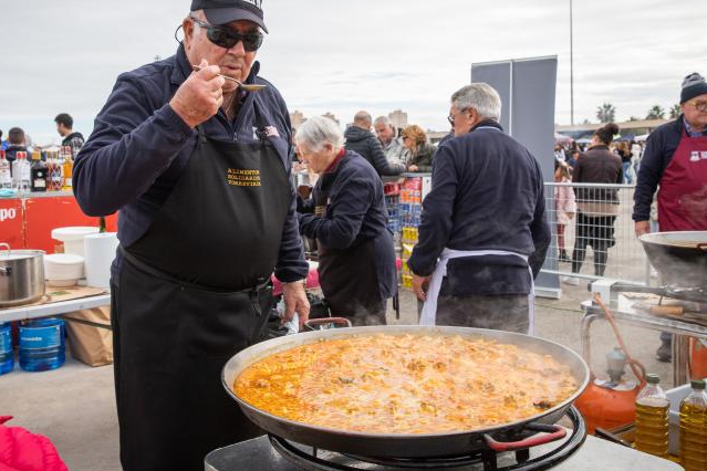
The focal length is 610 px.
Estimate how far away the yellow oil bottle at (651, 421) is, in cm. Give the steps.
Opposite edges: (652, 373), (651, 454)
Real size ≈ 28.2 cm
Size in the image = √((652 − 651)² + (454 − 373)²) = 81 px
Depth = focal length × real size ÷ size in the image = 610 × 28.2 ÷ 81 = 212.4 cm
